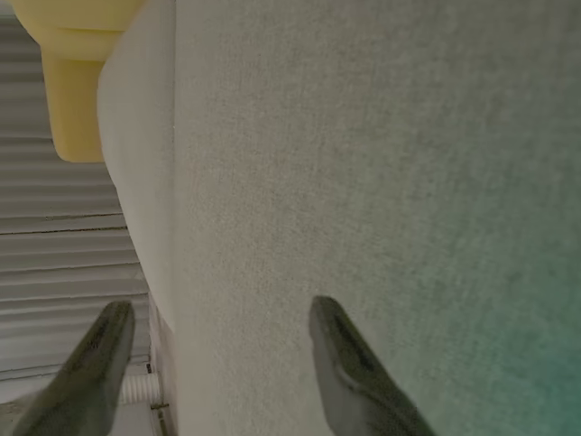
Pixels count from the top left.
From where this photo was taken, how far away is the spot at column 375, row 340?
127 mm

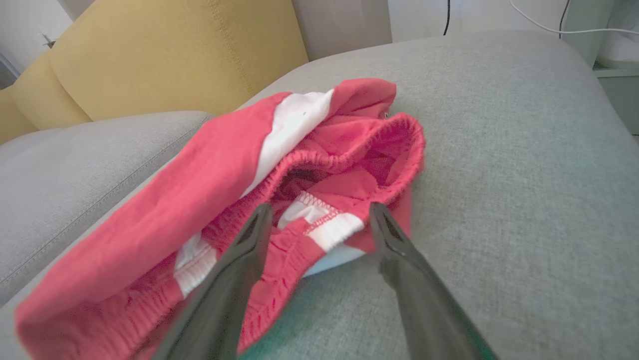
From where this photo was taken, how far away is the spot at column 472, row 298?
104 mm

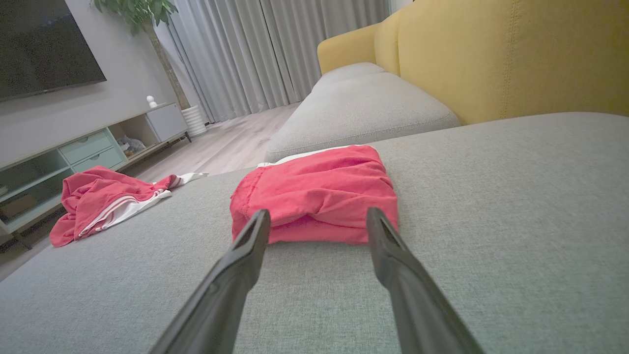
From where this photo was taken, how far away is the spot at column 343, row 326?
170 mm

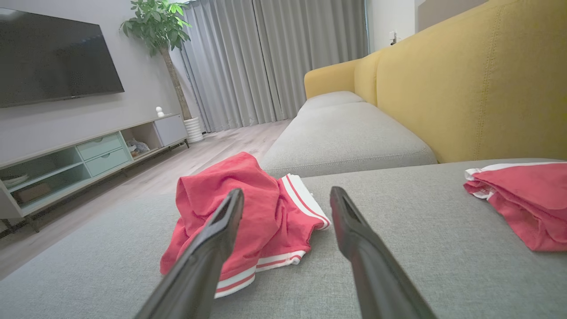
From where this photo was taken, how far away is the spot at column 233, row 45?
3431 mm

